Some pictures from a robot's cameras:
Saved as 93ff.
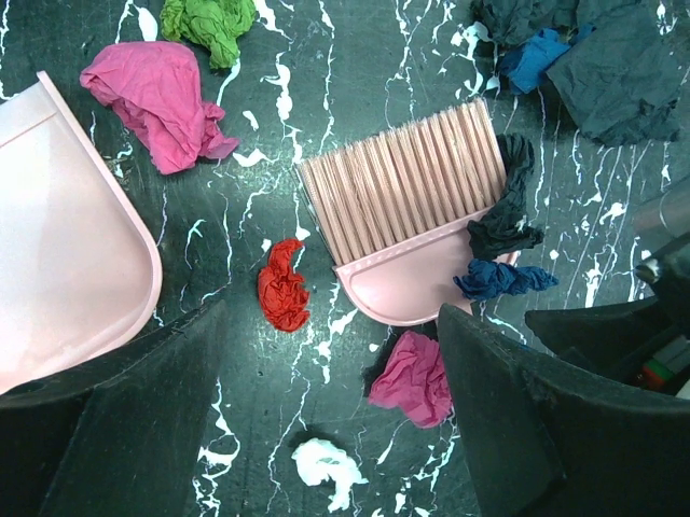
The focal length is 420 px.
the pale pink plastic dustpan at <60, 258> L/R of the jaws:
left
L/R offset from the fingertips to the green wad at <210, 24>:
58 mm to the left
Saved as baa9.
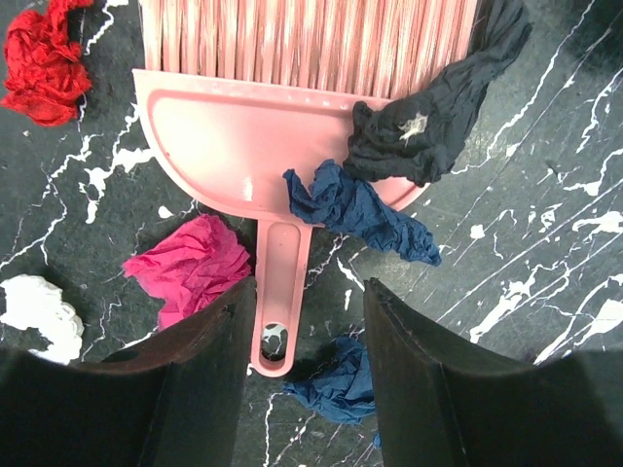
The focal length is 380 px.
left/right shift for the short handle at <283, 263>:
11 mm to the left
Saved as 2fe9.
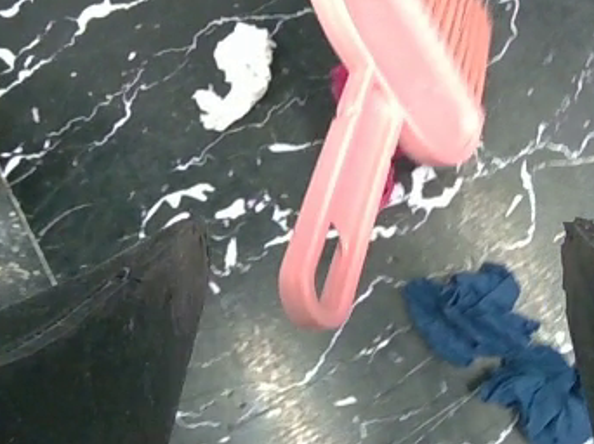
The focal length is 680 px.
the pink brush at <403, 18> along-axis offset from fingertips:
101 mm
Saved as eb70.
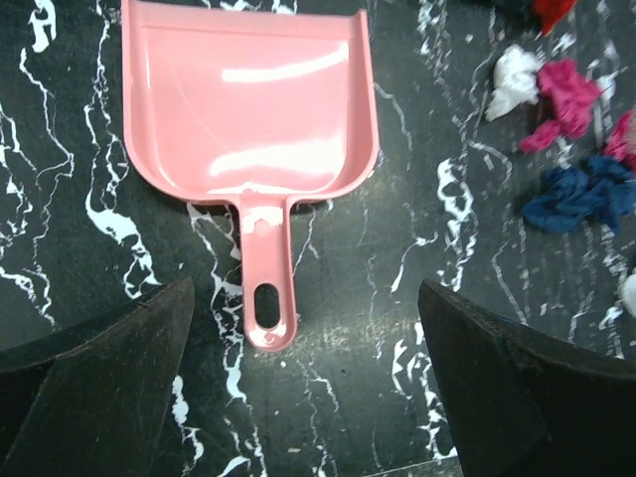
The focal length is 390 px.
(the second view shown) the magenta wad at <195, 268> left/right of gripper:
left
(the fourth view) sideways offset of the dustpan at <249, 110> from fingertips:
36 mm to the left
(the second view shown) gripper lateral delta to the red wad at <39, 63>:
94 mm to the left
